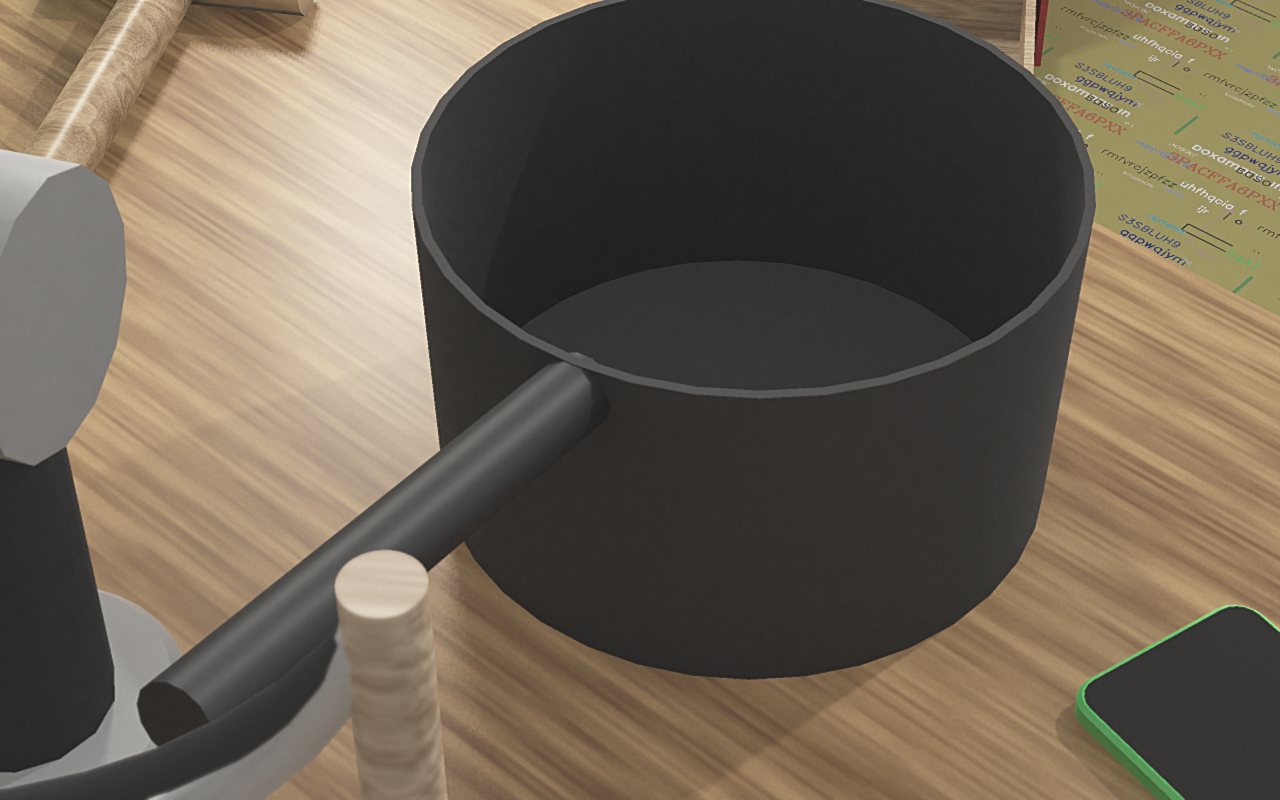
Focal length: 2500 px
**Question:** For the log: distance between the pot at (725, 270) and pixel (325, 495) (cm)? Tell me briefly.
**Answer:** A straight line from the pot at (725, 270) to pixel (325, 495) would be 16.9 centimetres long.

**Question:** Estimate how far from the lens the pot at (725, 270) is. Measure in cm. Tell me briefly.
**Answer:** The camera sees the pot at (725, 270) at a depth of 87.3 centimetres.

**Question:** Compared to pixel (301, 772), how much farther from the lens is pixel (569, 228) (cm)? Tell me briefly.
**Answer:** Depth-wise, pixel (569, 228) exceeds pixel (301, 772) by 13.1 centimetres.

